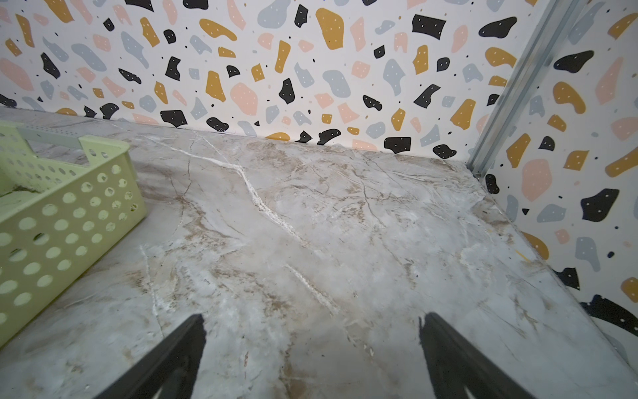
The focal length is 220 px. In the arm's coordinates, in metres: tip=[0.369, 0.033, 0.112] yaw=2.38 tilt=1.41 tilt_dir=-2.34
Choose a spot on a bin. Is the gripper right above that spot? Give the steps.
Bin: at (68, 213)
Spot straight below the gripper: below the picture
Error right in the picture ≈ -0.201 m
Error up in the picture ≈ 0.099 m
Picture right, in the arm's axes = (cos(yaw), sin(yaw)) = (cos(2.38), sin(2.38)) = (-0.724, 0.690)
Picture up, in the arm's axes = (-sin(yaw), cos(yaw)) = (-0.690, -0.724)
Move = error right × picture right + error up × picture up = -0.201 × (-0.724, 0.690) + 0.099 × (-0.690, -0.724) = (0.077, -0.210) m
Target = tip + move = (0.369, 0.033) + (0.077, -0.210) = (0.446, -0.177) m
Distance to move = √(0.077² + (-0.210)²) = 0.224 m
Lined up (within 0.02 m)? 0.224 ≥ 0.02, so no
